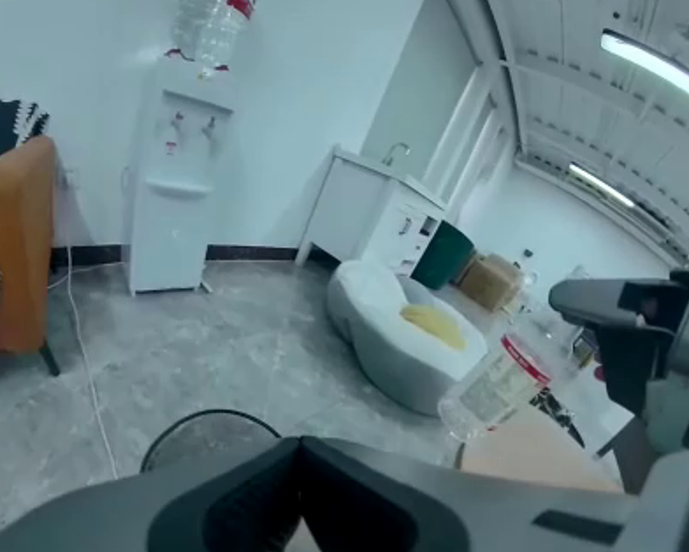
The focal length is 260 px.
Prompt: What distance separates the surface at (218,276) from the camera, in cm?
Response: Approximately 120.8 centimeters.

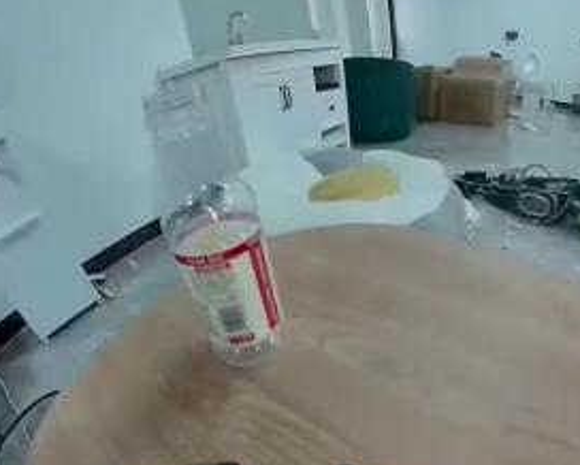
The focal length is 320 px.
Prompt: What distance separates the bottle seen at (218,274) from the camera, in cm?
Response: Approximately 19.5 centimeters.

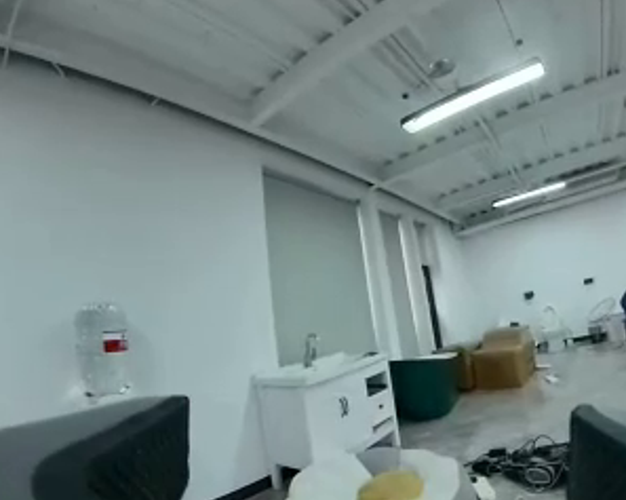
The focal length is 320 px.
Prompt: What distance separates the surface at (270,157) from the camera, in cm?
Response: Approximately 277.7 centimeters.

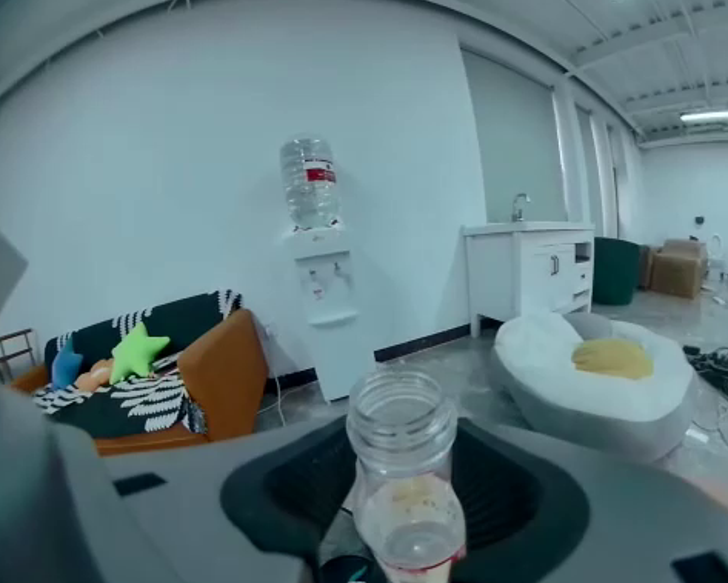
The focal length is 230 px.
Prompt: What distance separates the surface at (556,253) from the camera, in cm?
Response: Approximately 111.0 centimeters.

